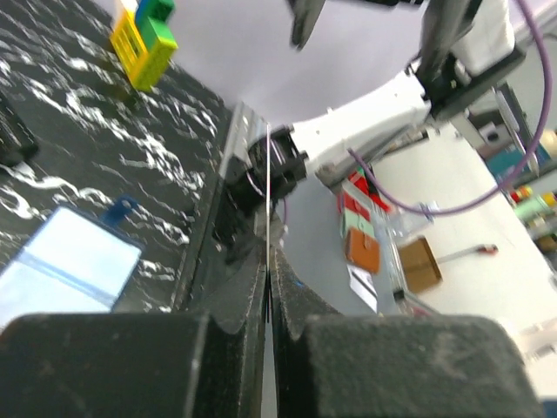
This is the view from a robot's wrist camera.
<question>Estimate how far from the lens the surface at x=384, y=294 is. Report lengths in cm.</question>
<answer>About 77.4 cm from the camera.</answer>
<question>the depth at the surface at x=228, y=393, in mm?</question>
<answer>Close to 47 mm.</answer>
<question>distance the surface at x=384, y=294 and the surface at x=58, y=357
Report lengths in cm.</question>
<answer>Roughly 81.1 cm in a straight line.</answer>
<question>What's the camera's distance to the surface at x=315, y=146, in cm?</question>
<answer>About 47.7 cm.</answer>
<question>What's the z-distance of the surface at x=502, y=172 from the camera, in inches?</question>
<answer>It's about 103.8 in away.</answer>
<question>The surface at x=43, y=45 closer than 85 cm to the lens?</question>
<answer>yes</answer>
